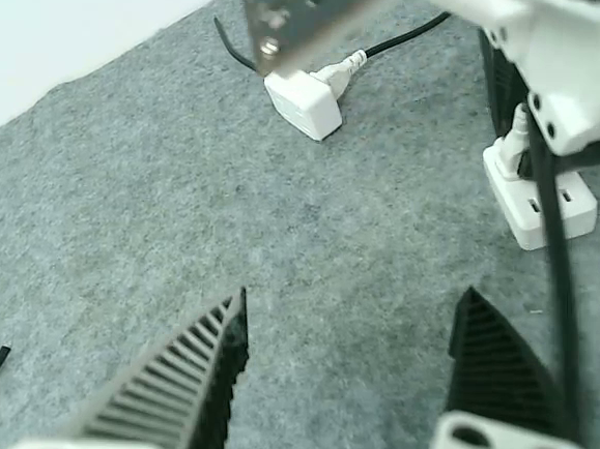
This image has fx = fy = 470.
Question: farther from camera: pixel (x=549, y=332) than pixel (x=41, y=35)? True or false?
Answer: false

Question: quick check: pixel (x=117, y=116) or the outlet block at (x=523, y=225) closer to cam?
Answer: outlet block at (x=523, y=225)

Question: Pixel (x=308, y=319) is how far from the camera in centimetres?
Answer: 21.8

